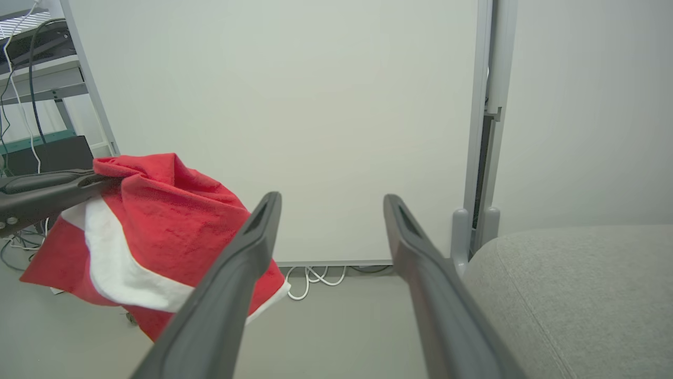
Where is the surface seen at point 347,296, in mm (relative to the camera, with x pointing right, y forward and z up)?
(40, 770, -324)

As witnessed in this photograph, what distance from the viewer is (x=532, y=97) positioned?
0.567 meters

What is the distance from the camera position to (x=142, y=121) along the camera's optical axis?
0.690 m

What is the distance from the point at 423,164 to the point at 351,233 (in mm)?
283

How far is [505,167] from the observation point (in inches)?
25.18

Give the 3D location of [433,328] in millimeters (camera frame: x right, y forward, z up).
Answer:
(24, 60, -33)

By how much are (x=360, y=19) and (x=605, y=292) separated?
60.4 cm

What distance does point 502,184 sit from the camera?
658 millimetres

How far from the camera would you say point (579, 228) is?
399 millimetres

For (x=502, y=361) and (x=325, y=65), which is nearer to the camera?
(x=502, y=361)

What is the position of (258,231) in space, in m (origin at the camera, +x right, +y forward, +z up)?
(-0.025, 0.086, -0.015)

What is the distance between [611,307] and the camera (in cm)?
24.5

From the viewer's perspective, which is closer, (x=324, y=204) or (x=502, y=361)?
(x=502, y=361)

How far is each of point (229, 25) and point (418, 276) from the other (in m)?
0.694

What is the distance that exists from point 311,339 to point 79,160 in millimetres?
2017

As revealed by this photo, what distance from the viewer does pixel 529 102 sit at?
22.54 inches

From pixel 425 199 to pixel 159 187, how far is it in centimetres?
64.3

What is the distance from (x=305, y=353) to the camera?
615mm

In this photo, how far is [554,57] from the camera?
529 millimetres

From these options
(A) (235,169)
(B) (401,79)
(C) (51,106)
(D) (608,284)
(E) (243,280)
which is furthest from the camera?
(C) (51,106)

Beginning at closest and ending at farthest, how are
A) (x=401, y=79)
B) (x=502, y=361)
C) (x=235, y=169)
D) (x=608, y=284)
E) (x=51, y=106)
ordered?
1. (x=502, y=361)
2. (x=608, y=284)
3. (x=401, y=79)
4. (x=235, y=169)
5. (x=51, y=106)

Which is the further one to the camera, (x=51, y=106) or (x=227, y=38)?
(x=51, y=106)

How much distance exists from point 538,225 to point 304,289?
2.311 ft
